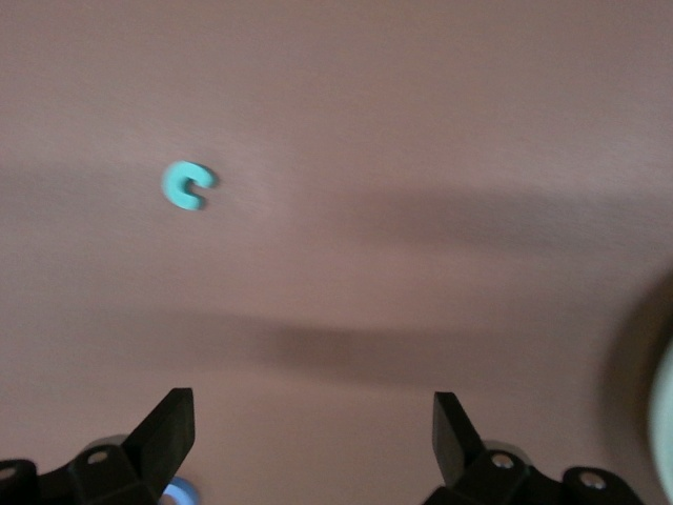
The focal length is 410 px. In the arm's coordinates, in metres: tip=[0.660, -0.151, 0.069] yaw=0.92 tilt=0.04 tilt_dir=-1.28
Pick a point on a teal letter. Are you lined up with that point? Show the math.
Teal letter: pixel (188, 186)
Spot straight below the gripper: (324, 349)
Error right in the picture ≈ -0.072 m
Error up in the picture ≈ 0.095 m
Picture right, in the arm's axes = (cos(yaw), sin(yaw)) = (cos(0.92), sin(0.92)) = (0.606, 0.796)
Picture up, in the arm's axes = (-sin(yaw), cos(yaw)) = (-0.796, 0.606)
Move = error right * picture right + error up * picture up = -0.072 * (0.606, 0.796) + 0.095 * (-0.796, 0.606) = (-0.119, 0.000) m
New position = tip + move = (0.660, -0.151) + (-0.119, 0.000) = (0.541, -0.151) m
Distance to move = sqrt((-0.119)^2 + 0.000^2) = 0.119 m
Lined up (within 0.02 m)? 0.119 >= 0.02, so no
